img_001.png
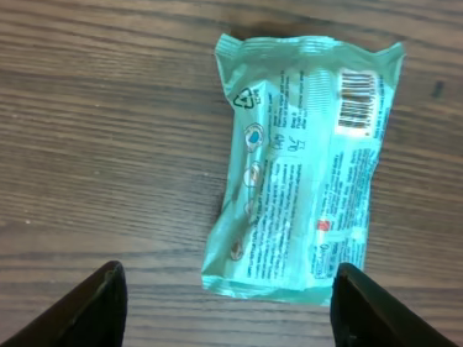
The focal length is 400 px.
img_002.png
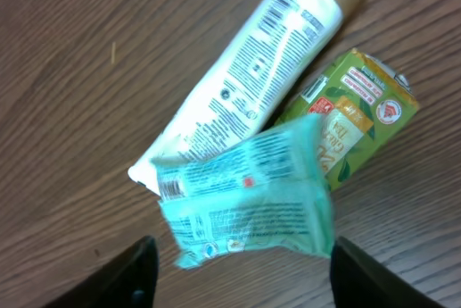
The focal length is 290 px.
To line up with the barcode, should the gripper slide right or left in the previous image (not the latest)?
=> Right.
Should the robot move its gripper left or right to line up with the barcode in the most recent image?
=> Right.
